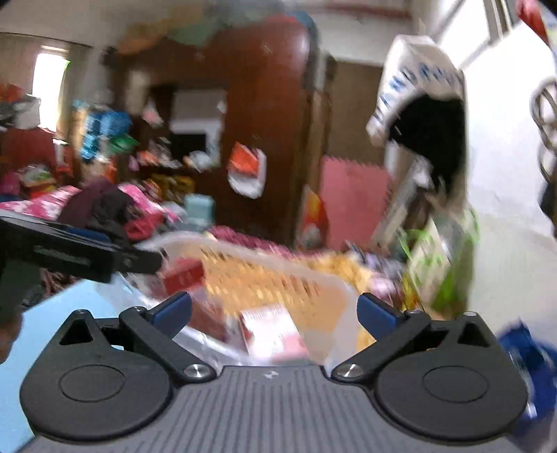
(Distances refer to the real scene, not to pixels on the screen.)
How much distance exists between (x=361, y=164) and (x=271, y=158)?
0.942 m

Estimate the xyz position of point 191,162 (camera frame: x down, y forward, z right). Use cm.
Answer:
(-75.4, 262.3, -90.7)

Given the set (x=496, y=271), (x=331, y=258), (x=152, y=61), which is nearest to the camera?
(x=496, y=271)

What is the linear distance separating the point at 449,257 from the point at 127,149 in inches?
127.10

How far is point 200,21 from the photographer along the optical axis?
6.961 feet

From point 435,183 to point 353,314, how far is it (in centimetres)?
108.4

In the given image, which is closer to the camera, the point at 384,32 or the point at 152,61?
the point at 384,32

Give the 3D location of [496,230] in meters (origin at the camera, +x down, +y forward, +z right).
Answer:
(-0.008, 0.619, 0.714)

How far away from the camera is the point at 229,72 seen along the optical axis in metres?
2.230

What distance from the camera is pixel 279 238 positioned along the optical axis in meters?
2.498

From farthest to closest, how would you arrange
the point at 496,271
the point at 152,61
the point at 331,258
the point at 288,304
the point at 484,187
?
the point at 152,61, the point at 331,258, the point at 484,187, the point at 496,271, the point at 288,304

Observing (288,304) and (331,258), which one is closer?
(288,304)

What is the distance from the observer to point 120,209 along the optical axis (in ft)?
3.497

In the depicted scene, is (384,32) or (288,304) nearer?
(288,304)

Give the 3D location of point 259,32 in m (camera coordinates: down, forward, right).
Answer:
(-1.987, 2.025, -0.167)

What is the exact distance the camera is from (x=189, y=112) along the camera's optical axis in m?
2.929

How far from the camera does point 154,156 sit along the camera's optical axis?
9.245 ft

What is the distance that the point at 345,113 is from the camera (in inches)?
98.40

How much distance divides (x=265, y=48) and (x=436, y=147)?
1.966m

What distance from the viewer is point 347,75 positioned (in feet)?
7.829

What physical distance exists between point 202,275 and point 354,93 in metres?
2.790

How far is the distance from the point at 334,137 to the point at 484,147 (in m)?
1.986

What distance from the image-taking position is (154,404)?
0.132 feet
